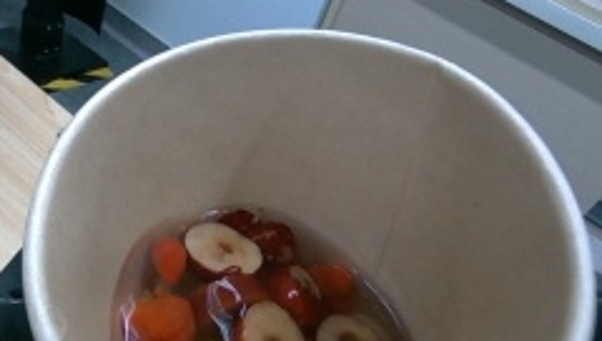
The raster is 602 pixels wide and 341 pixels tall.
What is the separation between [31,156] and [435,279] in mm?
460

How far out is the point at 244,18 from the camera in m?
1.60

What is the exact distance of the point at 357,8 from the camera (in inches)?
56.55

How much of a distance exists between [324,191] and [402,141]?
0.082 ft

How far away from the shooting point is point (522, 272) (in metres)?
0.08

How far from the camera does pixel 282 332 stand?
0.315ft

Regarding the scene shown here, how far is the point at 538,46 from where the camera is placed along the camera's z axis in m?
1.24

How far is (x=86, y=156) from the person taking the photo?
0.08m

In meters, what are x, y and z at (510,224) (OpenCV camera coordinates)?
(0.031, 0.008, 0.086)

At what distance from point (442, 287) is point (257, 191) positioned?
4.4 cm

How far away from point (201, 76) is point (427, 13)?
1333 millimetres

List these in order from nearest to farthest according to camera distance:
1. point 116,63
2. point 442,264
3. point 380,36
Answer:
1. point 442,264
2. point 380,36
3. point 116,63

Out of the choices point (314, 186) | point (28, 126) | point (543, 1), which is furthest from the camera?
point (543, 1)

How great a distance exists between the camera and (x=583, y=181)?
129.2 centimetres

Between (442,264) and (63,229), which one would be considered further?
(442,264)

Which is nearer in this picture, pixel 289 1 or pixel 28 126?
pixel 28 126

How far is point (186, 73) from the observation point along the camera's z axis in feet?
0.30

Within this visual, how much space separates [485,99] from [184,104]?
1.92 inches

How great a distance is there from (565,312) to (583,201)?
1.37 meters

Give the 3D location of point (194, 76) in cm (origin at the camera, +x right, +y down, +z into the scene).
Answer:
(-1.9, -1.6, 9.3)

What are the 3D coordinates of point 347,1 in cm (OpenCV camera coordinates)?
(11.3, -43.2, 144.5)

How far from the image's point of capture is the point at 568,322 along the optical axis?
0.224 feet
